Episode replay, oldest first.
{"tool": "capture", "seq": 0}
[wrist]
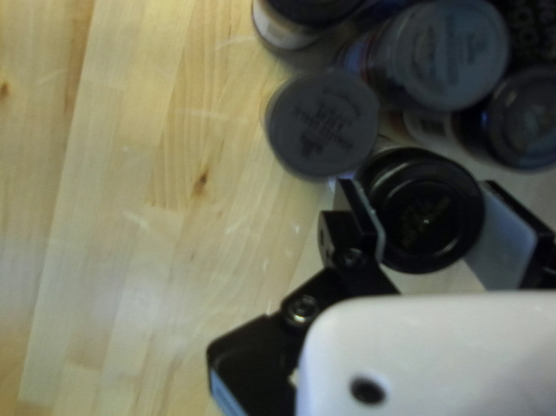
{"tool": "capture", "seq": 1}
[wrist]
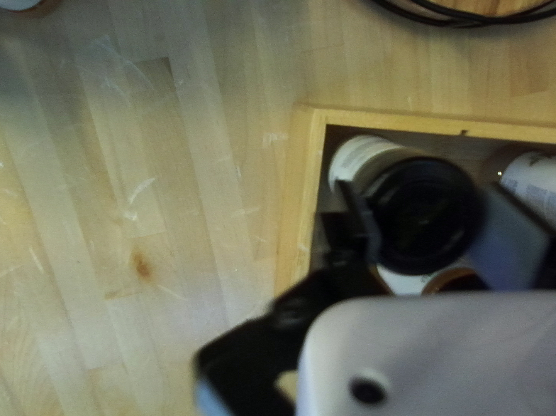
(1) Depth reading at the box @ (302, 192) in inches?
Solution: 9
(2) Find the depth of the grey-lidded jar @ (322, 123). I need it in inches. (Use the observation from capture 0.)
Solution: 6
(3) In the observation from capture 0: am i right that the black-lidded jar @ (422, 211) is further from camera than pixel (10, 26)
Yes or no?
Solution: No
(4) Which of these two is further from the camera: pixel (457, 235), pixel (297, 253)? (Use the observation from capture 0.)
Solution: pixel (297, 253)
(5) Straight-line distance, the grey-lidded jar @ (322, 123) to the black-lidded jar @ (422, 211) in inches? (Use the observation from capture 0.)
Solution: 2
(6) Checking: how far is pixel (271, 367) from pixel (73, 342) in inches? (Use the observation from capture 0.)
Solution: 10
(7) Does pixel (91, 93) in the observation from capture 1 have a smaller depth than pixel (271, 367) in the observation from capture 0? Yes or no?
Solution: No
